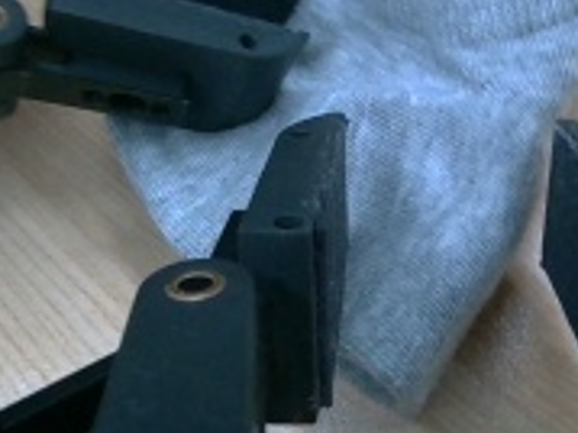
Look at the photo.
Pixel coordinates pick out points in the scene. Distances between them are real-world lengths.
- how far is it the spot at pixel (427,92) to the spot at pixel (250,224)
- 40mm
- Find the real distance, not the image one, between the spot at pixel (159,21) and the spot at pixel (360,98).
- 31mm
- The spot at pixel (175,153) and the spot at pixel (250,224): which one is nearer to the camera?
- The spot at pixel (250,224)
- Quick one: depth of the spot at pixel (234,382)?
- 56mm
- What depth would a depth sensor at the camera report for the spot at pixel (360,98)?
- 100mm
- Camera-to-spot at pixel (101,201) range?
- 146mm
